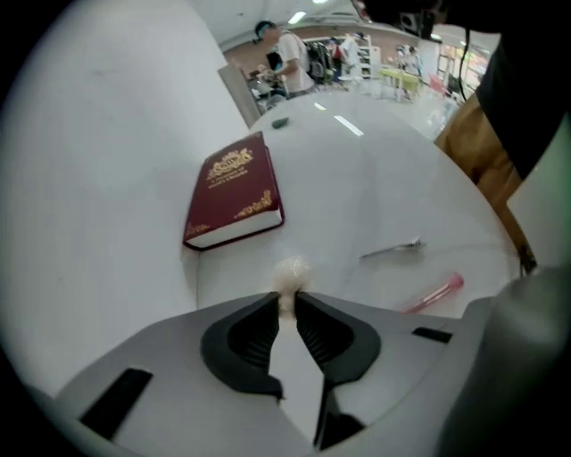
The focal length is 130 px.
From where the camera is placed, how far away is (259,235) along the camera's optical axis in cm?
18.9

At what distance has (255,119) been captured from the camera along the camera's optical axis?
2.712 ft

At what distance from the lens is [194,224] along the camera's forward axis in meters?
0.171

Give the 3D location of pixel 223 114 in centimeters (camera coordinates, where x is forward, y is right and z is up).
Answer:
(47.8, -28.4, 52.1)

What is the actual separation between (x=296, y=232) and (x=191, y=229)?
0.486 feet

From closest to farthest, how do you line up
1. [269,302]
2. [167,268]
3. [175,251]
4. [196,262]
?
[269,302], [167,268], [175,251], [196,262]

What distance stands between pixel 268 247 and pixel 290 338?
4.43 inches

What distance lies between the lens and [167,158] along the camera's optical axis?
0.172 m

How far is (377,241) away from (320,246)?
72 mm

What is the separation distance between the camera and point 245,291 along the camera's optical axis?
0.157 metres

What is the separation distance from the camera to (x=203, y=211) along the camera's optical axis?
17.7 centimetres

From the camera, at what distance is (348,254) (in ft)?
0.486

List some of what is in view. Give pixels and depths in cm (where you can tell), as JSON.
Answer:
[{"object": "thin silver hair clip", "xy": [410, 245], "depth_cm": 13.0}, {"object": "red book", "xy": [235, 191], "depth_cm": 17.7}, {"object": "pink tube", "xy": [435, 294]}]

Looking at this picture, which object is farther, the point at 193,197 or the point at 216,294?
the point at 193,197

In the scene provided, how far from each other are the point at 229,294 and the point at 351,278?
152mm

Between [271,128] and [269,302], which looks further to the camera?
[271,128]

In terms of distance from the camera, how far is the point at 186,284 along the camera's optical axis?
158 mm

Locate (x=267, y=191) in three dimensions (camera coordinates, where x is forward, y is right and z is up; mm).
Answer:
(161, -22, 45)
